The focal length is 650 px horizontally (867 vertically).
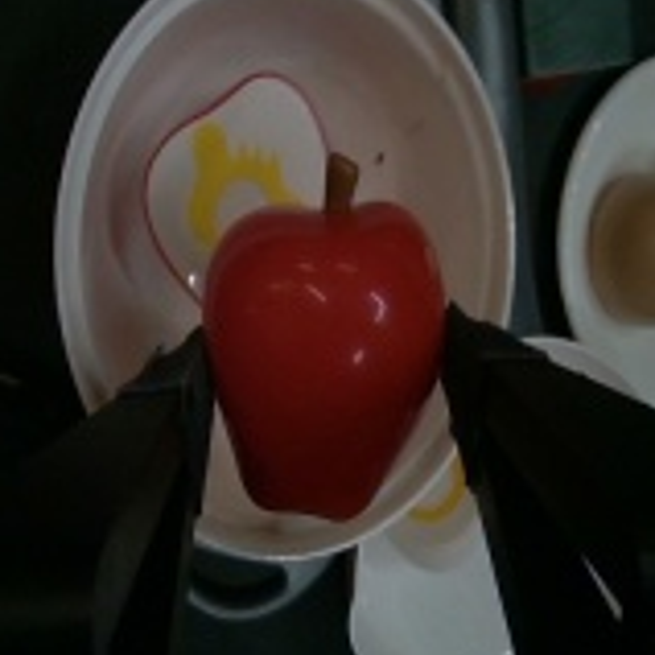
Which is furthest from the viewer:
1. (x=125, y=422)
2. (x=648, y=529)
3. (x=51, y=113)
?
(x=51, y=113)

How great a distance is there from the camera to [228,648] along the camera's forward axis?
21.8cm

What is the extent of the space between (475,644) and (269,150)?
0.505 ft

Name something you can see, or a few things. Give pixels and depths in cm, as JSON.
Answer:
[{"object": "white pot", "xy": [179, 105], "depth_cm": 17.6}]

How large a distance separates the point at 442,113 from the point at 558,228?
0.258ft

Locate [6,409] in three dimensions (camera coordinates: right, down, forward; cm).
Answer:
(-9.4, 1.8, 18.6)

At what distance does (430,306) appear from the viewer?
0.126m

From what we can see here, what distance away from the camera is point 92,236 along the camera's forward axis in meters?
0.151

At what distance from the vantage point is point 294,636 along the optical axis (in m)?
0.224

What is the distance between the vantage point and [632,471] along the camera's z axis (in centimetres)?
8.6

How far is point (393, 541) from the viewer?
0.222 metres

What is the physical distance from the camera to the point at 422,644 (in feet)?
0.769

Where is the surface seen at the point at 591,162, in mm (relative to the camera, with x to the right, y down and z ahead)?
(95, -45, 235)

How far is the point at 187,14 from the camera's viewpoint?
0.152 m

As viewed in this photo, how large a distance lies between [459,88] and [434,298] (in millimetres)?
63

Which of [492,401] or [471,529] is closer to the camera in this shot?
[492,401]

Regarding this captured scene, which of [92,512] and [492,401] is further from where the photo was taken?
[492,401]

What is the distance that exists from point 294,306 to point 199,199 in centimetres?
7.3
